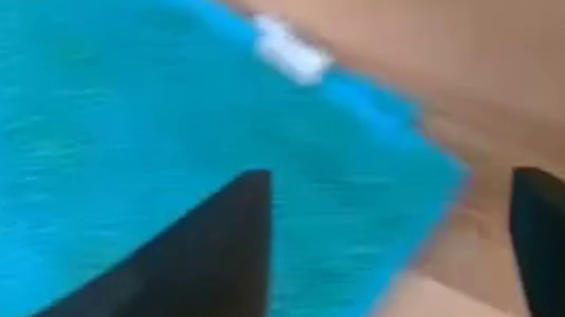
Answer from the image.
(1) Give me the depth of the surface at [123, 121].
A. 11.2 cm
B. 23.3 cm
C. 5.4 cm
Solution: B.
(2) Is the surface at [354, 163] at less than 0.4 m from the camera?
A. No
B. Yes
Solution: B.
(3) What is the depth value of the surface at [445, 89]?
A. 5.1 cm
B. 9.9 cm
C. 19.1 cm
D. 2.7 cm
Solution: C.
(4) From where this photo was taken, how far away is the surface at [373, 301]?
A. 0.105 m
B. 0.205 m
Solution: B.
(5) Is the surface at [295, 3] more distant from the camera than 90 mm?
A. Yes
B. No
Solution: A.
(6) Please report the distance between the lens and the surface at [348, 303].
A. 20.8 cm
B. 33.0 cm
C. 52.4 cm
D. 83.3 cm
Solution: A.
